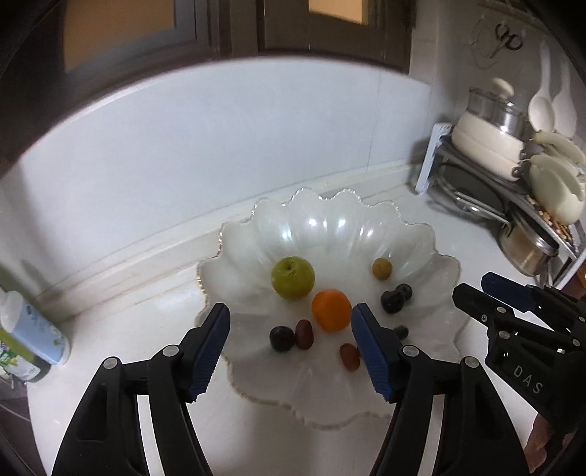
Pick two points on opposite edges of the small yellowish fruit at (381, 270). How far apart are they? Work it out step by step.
Actual size ≈ 2.9 cm
Endpoints: (381, 257), (381, 280)
Size in pixels = 280 − 257 = 23 px
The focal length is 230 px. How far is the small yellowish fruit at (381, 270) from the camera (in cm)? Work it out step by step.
Depth = focal length × actual size ÷ size in pixels = 230 × 2.9 ÷ 23 = 29.0 cm
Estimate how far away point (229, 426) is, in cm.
16.4
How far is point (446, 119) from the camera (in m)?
0.407
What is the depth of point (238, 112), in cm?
22.0
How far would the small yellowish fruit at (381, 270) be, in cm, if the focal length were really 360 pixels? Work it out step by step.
Depth = focal length × actual size ÷ size in pixels = 360 × 2.9 ÷ 23 = 45.4 cm
